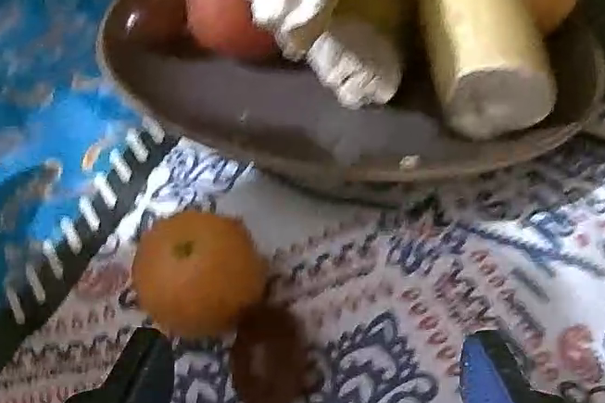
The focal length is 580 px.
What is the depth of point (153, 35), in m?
0.20
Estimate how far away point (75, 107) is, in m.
0.21
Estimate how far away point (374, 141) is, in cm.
17.8
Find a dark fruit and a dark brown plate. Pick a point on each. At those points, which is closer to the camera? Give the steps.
Dark fruit: pixel (270, 356), depth ≈ 13.6 cm
Dark brown plate: pixel (275, 118), depth ≈ 18.7 cm
Comparison: 13.6 < 18.7
Answer: dark fruit
